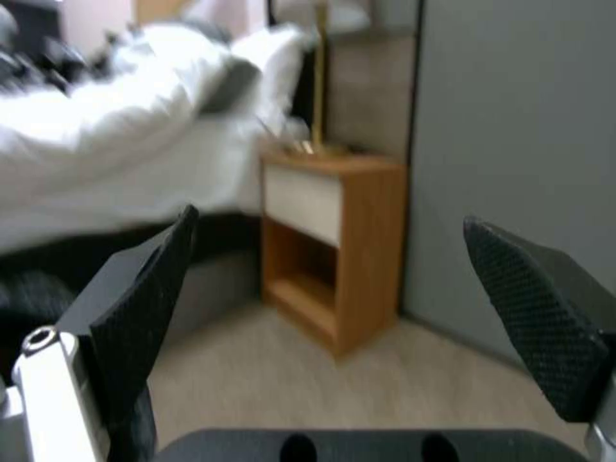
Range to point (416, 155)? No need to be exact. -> 104 cm
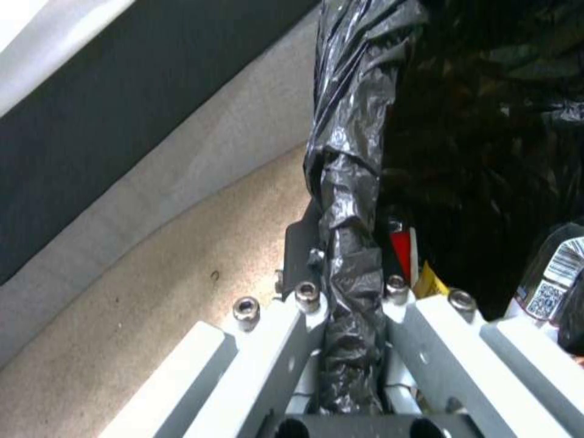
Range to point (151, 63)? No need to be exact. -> 34 cm
